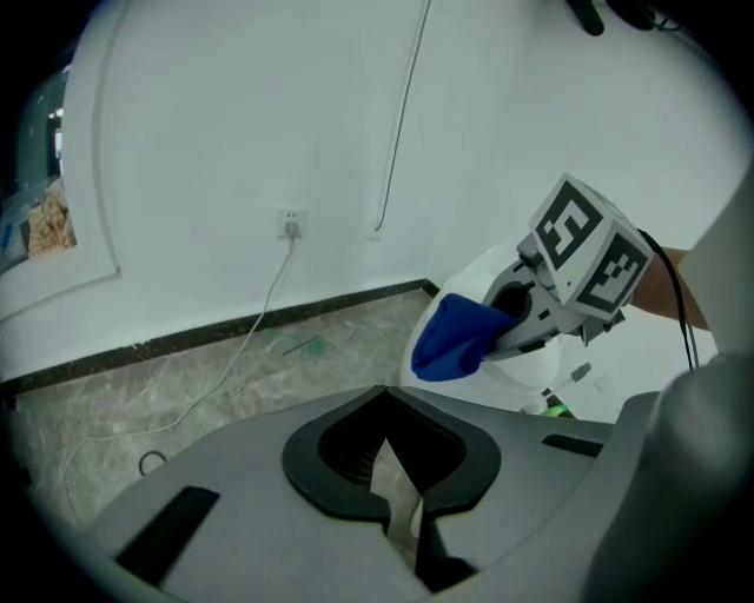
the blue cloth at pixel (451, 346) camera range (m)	0.181
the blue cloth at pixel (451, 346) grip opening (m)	0.071
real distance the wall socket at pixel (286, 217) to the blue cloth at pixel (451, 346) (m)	0.532
